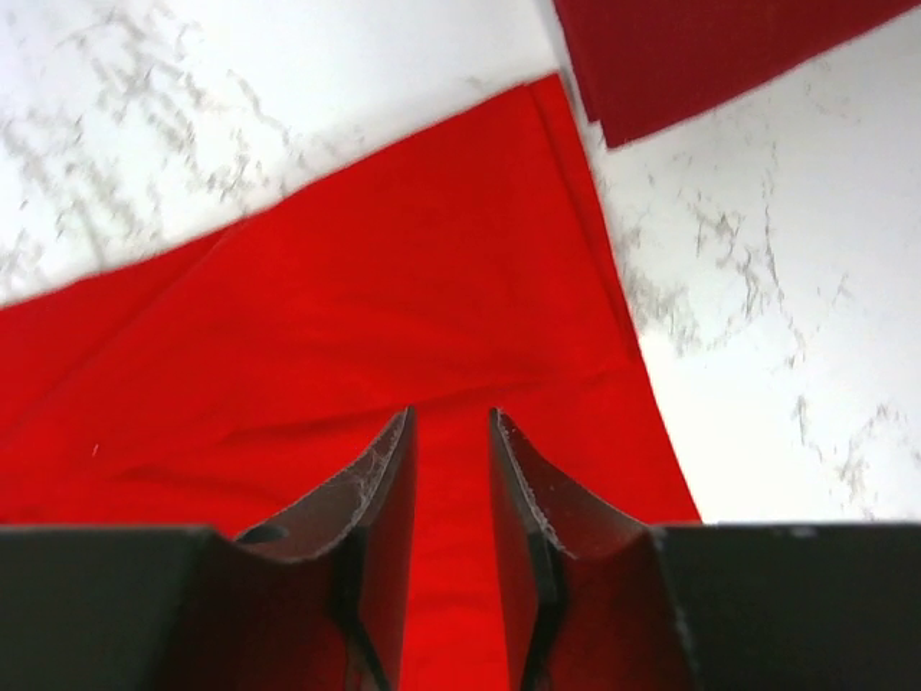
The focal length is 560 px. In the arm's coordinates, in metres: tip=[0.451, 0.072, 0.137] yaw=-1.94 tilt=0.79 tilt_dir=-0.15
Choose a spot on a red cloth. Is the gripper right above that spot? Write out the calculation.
Red cloth: pixel (199, 382)
Spot straight below the gripper: (507, 366)
Gap right in the image ≈ -0.163 m
Gap up in the image ≈ -0.012 m
Image right, in the arm's axes = (cos(yaw), sin(yaw)) = (cos(-1.94), sin(-1.94)) = (-0.361, -0.933)
Image up, in the arm's axes = (-sin(yaw), cos(yaw)) = (0.933, -0.361)
Move = gap right × image right + gap up × image up = -0.163 × (-0.361, -0.933) + (-0.012) × (0.933, -0.361) = (0.048, 0.156) m
Goal = tip + move = (0.451, 0.072) + (0.048, 0.156) = (0.499, 0.228) m
Distance to move = √(0.048² + 0.156²) = 0.163 m
Lined up (within 0.02 m)? 0.163 ≥ 0.02, so no
